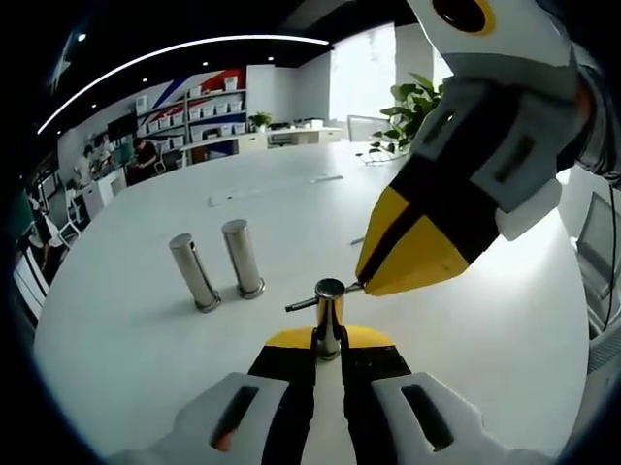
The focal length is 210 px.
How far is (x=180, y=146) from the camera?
3569mm

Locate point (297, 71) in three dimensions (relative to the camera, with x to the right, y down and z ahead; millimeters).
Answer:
(-730, -4503, 4190)

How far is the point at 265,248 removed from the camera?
223 millimetres

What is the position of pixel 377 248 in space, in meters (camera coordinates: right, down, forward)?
(0.025, 0.005, 0.093)

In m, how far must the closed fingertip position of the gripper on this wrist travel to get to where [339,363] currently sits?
0.025

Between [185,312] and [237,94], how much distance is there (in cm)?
546.5

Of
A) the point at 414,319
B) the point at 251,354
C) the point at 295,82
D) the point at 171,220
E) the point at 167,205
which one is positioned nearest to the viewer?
the point at 251,354

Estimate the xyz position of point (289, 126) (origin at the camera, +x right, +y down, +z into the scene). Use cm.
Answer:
(-62.9, -201.3, 331.1)

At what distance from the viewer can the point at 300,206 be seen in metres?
0.318

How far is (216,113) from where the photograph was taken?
3717 mm

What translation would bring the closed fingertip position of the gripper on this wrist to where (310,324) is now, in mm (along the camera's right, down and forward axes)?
(-14, 6, 28)

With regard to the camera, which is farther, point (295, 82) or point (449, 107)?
point (295, 82)

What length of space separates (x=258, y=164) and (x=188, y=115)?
4807 mm

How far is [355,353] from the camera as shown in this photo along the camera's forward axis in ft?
0.248

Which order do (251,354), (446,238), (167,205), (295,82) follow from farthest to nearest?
(295,82) → (167,205) → (251,354) → (446,238)

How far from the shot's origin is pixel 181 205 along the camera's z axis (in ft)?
1.101

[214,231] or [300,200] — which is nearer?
[214,231]

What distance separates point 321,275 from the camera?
0.617 feet

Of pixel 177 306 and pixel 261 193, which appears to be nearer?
pixel 177 306

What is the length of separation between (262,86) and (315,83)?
1.389 meters

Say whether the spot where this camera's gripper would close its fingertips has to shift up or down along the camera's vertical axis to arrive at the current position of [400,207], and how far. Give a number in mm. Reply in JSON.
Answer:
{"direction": "up", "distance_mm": 71}

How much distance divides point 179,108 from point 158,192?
4.971 m

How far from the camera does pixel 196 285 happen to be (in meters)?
0.132

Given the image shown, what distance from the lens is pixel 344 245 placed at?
230 millimetres

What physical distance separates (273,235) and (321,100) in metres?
4.756

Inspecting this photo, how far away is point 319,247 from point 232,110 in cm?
524.2

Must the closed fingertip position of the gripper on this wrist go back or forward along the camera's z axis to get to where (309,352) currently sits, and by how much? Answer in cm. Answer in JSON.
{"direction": "back", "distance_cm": 3.7}
